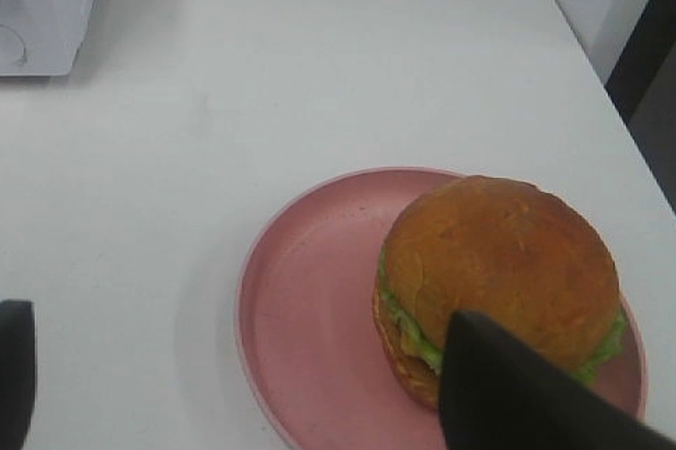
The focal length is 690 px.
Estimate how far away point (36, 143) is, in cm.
50.5
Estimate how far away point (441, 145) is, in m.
0.48
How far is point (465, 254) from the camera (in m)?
0.29
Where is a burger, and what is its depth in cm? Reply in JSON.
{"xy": [495, 277], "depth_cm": 28.5}
